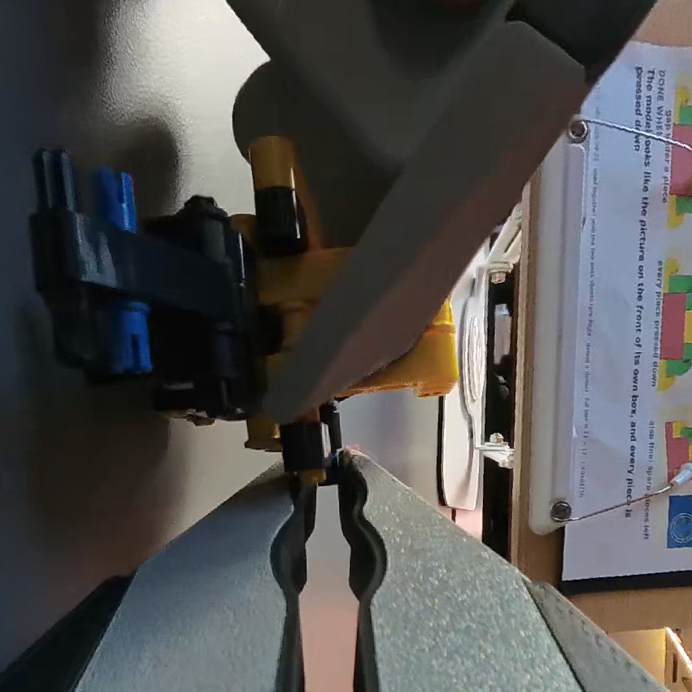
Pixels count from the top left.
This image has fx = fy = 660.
depth at the spot at <568, 175>	36.1cm
farther object (the spot at <493, 563> | the spot at <277, 482>)	The spot at <277, 482>
camera depth of the spot at <597, 506>	36.0cm
camera-to-spot at <477, 45> distance	11.3cm
the spot at <434, 332> depth	11.9cm
range to the spot at <232, 645>	7.6cm
spatial distance the spot at <277, 482> to the spot at <477, 45>	7.4cm
